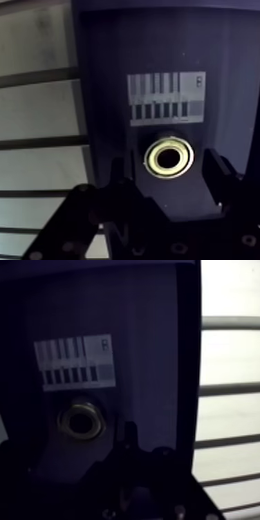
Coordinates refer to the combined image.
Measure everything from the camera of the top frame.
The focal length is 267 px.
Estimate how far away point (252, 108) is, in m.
0.172
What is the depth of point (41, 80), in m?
0.171
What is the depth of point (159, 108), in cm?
17.1
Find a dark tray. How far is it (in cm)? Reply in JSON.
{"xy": [233, 83], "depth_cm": 16.3}
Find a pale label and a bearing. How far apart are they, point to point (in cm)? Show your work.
Pale label: at (166, 97), depth ≈ 16.8 cm
Bearing: at (169, 156), depth ≈ 18.0 cm
Gap in the image plane ≈ 3.8 cm
Depth gap = 18.0 - 16.8 = 1.2 cm
Distance = √(gap in the image plane² + depth gap²) = √(3.8² + 1.2²) = 4.0 cm
